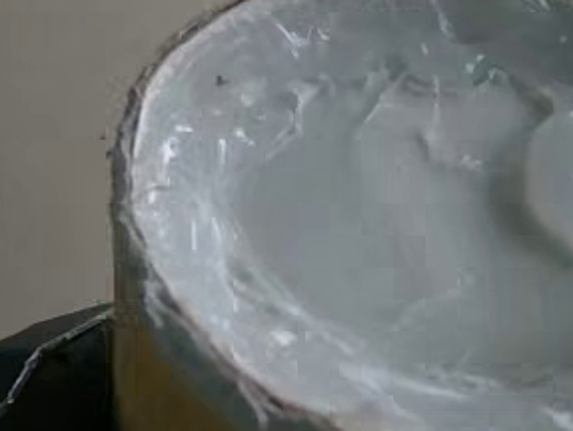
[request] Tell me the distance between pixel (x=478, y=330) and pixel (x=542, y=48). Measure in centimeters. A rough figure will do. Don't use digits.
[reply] three centimetres
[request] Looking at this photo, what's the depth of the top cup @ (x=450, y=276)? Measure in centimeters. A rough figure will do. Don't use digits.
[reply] six centimetres
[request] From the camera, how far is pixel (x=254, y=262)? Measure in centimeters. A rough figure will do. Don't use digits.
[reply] six centimetres
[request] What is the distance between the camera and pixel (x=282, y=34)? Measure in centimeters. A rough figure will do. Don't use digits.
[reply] seven centimetres
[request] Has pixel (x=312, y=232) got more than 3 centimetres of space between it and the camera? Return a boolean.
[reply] true
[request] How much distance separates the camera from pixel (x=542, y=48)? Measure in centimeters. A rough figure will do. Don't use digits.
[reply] seven centimetres
